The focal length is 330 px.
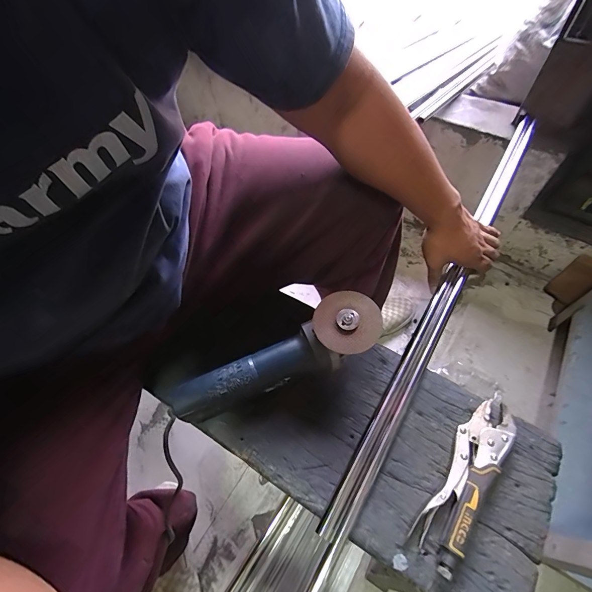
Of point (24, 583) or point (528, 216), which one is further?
point (528, 216)

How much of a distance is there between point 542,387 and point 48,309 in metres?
1.01

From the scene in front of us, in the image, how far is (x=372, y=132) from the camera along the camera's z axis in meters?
0.37

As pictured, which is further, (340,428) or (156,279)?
(340,428)

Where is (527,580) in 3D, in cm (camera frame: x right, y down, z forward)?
(25.6, 31.4, 36.9)

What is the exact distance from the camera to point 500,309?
3.145ft

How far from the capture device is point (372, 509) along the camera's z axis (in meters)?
0.41

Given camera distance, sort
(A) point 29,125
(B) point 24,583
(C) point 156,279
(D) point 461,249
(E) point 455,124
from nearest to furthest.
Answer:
1. (A) point 29,125
2. (B) point 24,583
3. (C) point 156,279
4. (D) point 461,249
5. (E) point 455,124

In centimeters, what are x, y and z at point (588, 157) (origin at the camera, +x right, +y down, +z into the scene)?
(71.2, -33.8, 81.3)

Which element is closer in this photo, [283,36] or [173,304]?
[283,36]

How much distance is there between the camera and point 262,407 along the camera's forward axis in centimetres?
47.2

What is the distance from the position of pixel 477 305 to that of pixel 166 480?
0.94 metres

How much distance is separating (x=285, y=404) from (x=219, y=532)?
48.0cm

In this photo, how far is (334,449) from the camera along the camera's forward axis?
17.64 inches

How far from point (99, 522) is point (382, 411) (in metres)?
0.37

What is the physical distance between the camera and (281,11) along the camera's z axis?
248mm

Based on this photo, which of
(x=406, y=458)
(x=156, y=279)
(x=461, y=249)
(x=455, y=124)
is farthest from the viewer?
(x=455, y=124)

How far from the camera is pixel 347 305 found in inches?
17.83

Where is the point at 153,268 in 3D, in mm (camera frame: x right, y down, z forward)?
(-156, -30, 363)

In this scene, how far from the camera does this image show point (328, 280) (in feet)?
1.77

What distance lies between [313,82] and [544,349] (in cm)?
91.2

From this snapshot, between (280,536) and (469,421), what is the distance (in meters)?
0.51

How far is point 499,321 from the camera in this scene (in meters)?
0.93
